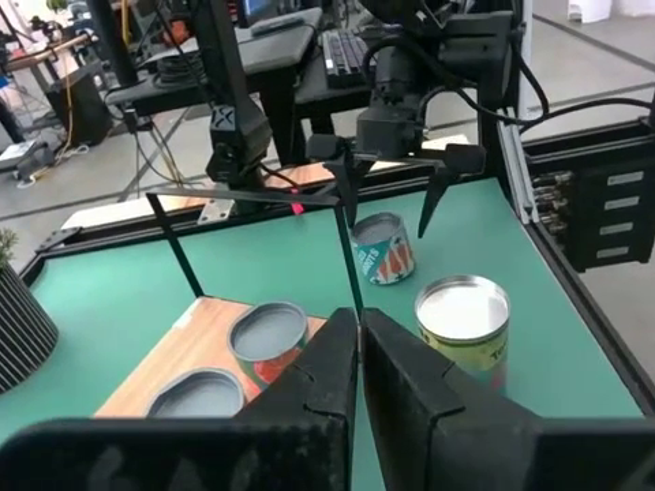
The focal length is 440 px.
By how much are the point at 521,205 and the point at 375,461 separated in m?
0.357

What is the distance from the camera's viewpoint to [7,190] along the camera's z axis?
3.648 metres

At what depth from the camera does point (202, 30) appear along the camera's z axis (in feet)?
1.703

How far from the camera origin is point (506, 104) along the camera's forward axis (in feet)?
1.867

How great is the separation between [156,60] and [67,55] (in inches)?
168.16

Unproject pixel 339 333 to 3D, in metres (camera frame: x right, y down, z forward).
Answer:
(0.002, 0.018, 0.088)

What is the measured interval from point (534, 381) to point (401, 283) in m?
0.173

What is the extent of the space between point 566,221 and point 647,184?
0.358 ft

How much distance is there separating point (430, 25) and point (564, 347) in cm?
31.6

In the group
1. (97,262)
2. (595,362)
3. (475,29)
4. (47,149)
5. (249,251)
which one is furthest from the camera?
(47,149)

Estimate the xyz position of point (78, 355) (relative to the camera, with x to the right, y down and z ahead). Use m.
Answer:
(-0.299, 0.132, 0.518)

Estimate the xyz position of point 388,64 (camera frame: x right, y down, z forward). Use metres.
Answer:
(0.060, -0.180, 0.443)

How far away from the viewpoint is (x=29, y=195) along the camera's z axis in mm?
3429

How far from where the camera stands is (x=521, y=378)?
372 millimetres

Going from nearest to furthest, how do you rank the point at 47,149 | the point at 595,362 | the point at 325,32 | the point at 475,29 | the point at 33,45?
the point at 595,362 → the point at 475,29 → the point at 325,32 → the point at 47,149 → the point at 33,45

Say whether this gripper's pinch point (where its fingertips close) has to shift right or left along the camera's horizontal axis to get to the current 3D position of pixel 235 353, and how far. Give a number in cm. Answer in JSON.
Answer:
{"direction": "left", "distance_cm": 7.6}

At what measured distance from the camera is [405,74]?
0.439m

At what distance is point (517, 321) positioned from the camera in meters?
0.421

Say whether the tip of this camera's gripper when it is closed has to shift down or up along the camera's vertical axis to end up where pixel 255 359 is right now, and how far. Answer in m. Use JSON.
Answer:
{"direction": "down", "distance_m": 0.062}

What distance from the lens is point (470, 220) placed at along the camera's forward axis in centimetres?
56.2

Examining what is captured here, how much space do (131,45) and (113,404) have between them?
0.921 meters

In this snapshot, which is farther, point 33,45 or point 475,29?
point 33,45

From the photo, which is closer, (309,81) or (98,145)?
(309,81)

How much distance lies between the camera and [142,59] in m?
1.054

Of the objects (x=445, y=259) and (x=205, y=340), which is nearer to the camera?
(x=205, y=340)

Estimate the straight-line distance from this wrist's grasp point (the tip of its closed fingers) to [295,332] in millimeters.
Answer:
235

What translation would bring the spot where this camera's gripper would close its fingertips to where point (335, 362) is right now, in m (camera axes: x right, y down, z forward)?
(-0.006, 0.000, -0.035)
